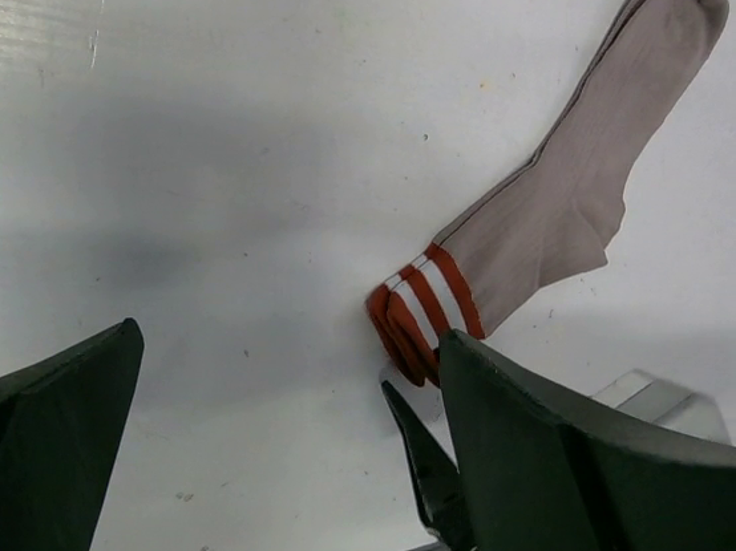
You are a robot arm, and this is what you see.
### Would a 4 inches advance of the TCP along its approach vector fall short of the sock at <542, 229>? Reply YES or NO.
YES

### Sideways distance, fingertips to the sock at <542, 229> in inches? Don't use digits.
right six inches

